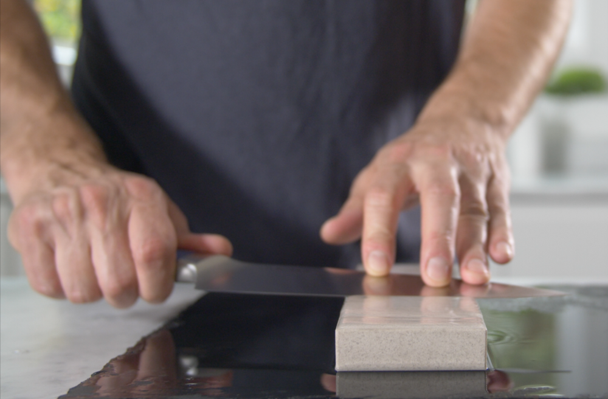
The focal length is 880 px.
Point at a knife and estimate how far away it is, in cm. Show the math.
Pixel: (328, 281)
Edge pixels: (179, 272), (565, 294)
Size in pixels = sqrt((565 - 179)^2 + (294 - 272)^2) = 387 px
Physical size: about 21.3 cm
Depth = focal length * physical size / size in pixels = 880 * 21.3 / 387 = 48.4 cm
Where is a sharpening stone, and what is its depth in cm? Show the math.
Pixel: (410, 334)
Edge pixels: (335, 334), (486, 334)
Size in pixels = 486 - 335 = 151 px
Physical size: about 6.7 cm
Depth = focal length * physical size / size in pixels = 880 * 6.7 / 151 = 39.0 cm
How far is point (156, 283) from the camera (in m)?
0.50
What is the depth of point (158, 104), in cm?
62.0
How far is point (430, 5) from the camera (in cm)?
66.0
